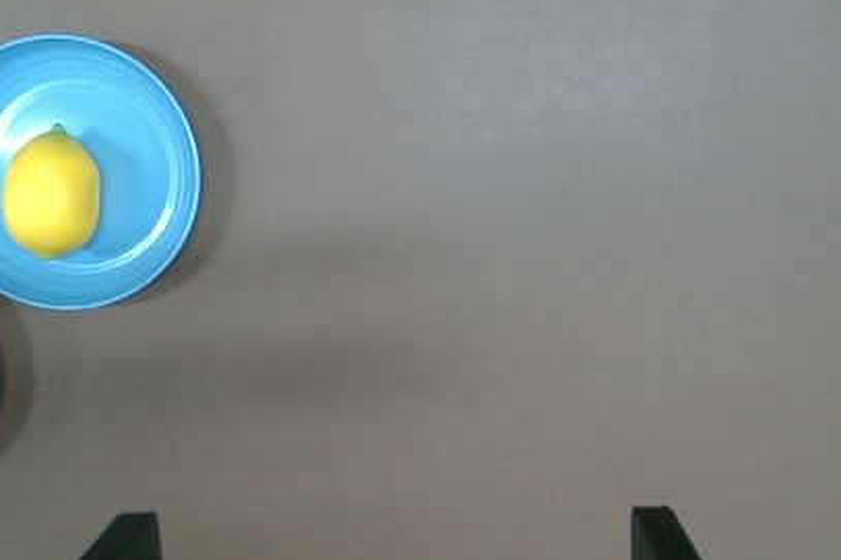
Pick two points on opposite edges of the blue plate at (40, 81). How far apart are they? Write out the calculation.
Physical span: about 19.7 cm
Edges: (60, 36), (60, 308)
Span in the image = 308 - 36 = 272 px
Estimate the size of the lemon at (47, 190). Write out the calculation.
Physical span: about 7.8 cm
Edges: (22, 147), (80, 247)
Span in the image = sqrt((80 - 22)^2 + (247 - 147)^2) = 116 px
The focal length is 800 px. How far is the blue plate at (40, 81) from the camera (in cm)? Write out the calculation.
Depth = focal length * physical span / span in the image = 800 * 19.7 / 272 = 57.9 cm
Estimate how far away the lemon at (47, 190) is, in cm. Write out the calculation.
Depth = focal length * physical span / span in the image = 800 * 7.8 / 116 = 53.8 cm
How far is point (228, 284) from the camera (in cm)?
60.8
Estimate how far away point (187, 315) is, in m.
0.610
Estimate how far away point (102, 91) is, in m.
0.584
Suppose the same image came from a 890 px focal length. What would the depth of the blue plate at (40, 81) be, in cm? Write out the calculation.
Depth = focal length * physical span / span in the image = 890 * 19.7 / 272 = 64.5 cm
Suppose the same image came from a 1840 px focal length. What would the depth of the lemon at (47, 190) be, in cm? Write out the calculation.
Depth = focal length * physical span / span in the image = 1840 * 7.8 / 116 = 123.7 cm
